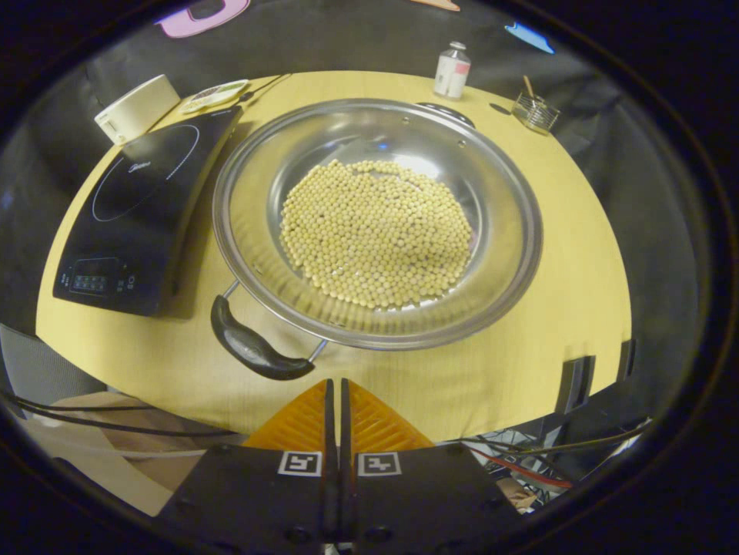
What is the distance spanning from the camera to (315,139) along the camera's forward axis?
238 millimetres

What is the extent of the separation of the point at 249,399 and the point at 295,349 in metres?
0.070

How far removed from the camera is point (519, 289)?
160 millimetres

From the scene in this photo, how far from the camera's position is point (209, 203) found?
9.38 inches

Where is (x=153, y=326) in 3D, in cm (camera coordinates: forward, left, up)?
(18.4, 23.0, -5.9)

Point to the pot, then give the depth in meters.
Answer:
(378, 220), 0.233 meters

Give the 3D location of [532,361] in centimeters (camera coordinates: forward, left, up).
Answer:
(20.1, -17.3, -9.6)

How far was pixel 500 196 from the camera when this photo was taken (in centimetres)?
20.8

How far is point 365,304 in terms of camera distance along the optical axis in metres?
0.204

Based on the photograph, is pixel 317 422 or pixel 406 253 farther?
pixel 406 253

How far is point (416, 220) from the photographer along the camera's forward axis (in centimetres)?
23.5

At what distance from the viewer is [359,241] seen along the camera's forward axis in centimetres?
22.5

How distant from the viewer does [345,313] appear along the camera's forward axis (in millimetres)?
188

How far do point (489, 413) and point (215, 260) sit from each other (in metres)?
0.322

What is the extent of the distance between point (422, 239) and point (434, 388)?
155 mm

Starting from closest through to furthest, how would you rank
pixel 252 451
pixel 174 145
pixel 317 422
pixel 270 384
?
pixel 252 451
pixel 317 422
pixel 270 384
pixel 174 145

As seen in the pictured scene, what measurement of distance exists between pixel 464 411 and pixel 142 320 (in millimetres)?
353

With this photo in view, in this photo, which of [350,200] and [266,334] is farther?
[350,200]
